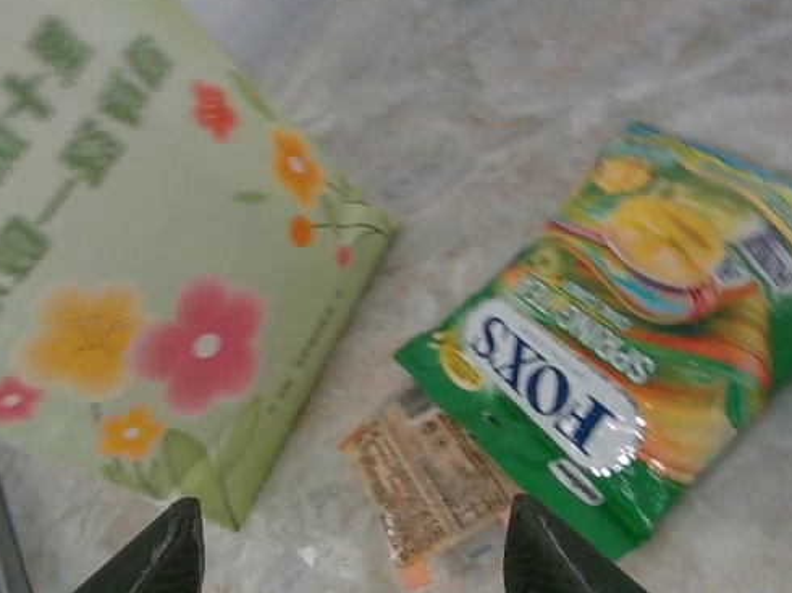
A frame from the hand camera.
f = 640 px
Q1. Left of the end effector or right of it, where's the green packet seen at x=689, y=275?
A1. Should be right.

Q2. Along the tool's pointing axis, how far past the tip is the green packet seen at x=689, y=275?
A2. 14.6 centimeters more.

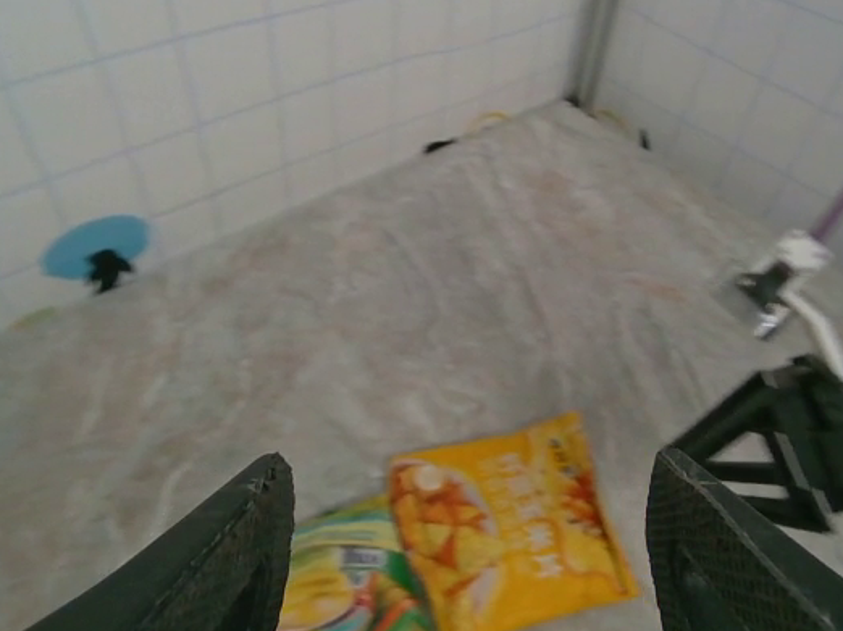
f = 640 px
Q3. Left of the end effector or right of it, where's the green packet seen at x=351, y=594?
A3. Should be left.

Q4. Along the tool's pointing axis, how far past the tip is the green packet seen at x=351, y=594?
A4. 17.2 centimeters more.

